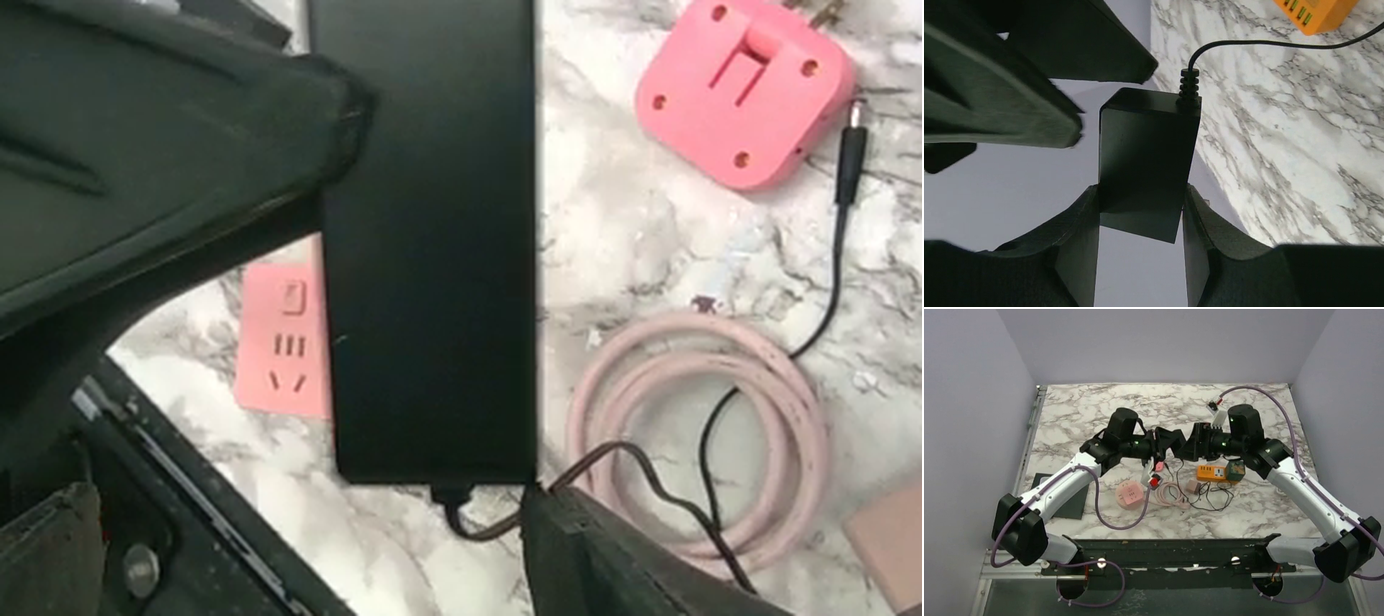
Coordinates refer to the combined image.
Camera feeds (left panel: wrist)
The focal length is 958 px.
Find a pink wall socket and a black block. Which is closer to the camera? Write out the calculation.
Pink wall socket: at (282, 341), depth ≈ 37.8 cm
Black block: at (424, 254), depth ≈ 12.4 cm
Comparison: 12.4 < 37.8
Answer: black block
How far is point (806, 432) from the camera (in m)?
0.334
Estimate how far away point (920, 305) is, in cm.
31.4
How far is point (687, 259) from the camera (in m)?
0.364
